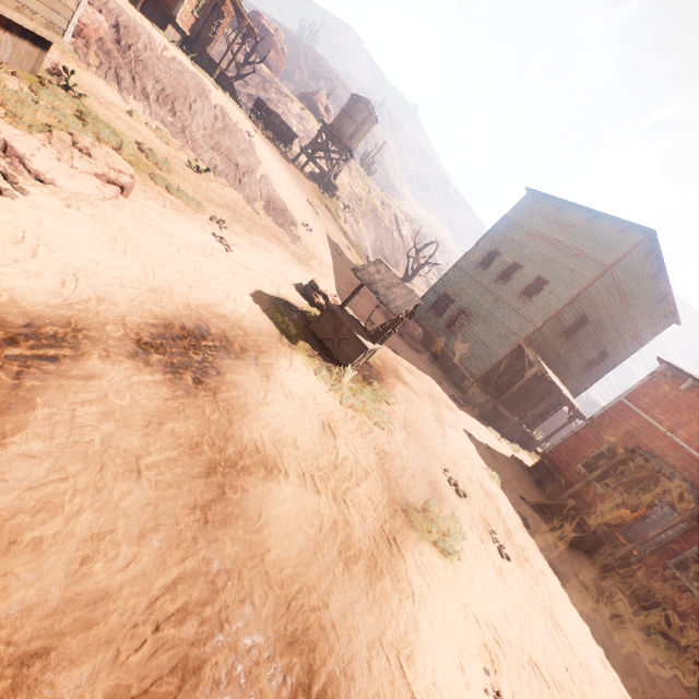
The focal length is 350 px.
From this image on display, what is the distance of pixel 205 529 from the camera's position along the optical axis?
2986mm

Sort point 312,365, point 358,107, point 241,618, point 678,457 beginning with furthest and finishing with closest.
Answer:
point 358,107 > point 678,457 > point 312,365 > point 241,618

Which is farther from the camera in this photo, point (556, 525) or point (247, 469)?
point (556, 525)

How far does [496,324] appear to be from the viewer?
18.9 metres

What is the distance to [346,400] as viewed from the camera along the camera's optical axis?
6895 millimetres

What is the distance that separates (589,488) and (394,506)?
1258cm

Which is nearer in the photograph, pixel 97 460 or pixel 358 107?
pixel 97 460

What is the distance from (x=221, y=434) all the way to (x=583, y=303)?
61.3 feet

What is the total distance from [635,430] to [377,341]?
1214cm

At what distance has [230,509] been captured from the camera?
10.8 ft

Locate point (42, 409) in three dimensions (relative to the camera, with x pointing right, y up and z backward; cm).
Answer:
(-239, -46, -271)

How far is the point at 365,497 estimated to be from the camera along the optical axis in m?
4.93

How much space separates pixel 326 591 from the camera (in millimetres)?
3342

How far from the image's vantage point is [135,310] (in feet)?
14.5

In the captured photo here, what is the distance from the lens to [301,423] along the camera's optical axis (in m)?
5.29

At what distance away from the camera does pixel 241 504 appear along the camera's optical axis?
135 inches

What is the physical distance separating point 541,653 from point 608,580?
7642 millimetres

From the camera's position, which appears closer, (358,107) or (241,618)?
(241,618)

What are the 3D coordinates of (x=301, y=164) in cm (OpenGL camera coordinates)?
(-422, 1646, -3108)

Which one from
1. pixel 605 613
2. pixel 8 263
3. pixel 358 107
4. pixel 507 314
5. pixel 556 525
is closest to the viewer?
pixel 8 263

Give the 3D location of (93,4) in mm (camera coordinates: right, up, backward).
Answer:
(-8691, 11693, -11859)

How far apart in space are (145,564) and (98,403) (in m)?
1.45

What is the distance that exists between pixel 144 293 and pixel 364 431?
14.0 feet
